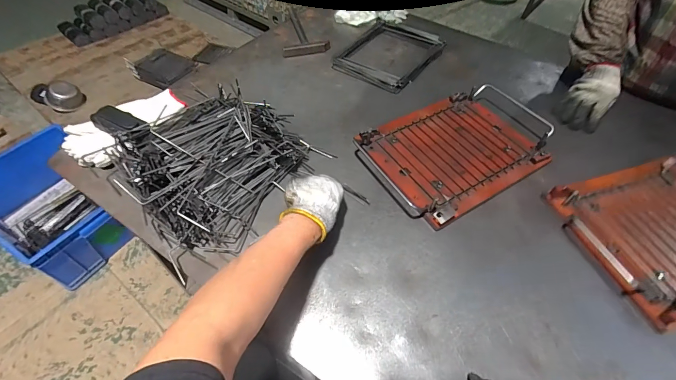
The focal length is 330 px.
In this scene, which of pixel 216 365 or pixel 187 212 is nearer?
pixel 216 365

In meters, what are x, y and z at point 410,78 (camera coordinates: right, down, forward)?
(0.173, -0.266, 0.790)

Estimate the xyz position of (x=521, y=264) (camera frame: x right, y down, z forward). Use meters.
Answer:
(0.279, 0.113, 0.501)

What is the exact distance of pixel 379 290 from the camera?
0.481 meters

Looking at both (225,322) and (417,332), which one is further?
(417,332)

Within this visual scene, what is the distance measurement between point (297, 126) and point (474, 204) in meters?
0.366

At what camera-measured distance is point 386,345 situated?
1.438ft

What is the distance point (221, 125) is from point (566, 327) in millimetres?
616

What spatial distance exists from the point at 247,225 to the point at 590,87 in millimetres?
774

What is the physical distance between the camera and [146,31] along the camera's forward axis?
197.1cm

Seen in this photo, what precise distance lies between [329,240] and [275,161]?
173 mm

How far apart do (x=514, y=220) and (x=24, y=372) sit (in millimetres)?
1418

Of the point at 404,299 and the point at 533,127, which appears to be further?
the point at 533,127

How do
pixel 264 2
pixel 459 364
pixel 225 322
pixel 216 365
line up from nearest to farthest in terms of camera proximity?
pixel 216 365 → pixel 225 322 → pixel 459 364 → pixel 264 2

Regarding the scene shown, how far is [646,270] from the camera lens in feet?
1.641

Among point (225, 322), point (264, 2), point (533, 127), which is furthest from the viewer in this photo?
point (264, 2)

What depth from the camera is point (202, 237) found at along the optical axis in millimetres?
507

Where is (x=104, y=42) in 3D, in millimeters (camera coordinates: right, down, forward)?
(-1351, -854, 1911)

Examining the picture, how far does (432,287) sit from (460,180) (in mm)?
211

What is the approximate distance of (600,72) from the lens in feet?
2.409

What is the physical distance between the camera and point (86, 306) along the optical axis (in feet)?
3.717

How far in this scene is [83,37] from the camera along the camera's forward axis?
1.817 meters

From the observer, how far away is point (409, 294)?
1.569ft
